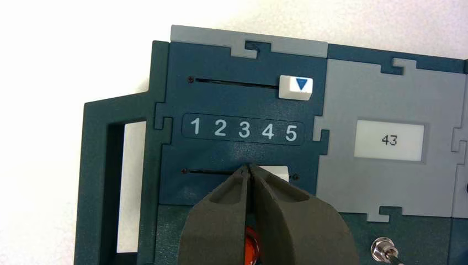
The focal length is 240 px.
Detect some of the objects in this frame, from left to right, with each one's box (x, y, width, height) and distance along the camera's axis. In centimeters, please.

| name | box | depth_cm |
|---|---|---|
| blue gray task board | [75, 25, 393, 240] | 15.8 |
| small display screen | [354, 120, 70, 41] | 15.8 |
| metal probe connector | [371, 237, 33, 28] | 15.5 |

